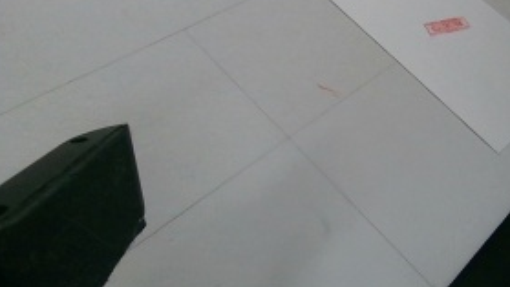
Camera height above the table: 17.5 centimeters
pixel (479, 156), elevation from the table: 0.0 centimeters
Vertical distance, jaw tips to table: 7.6 centimeters
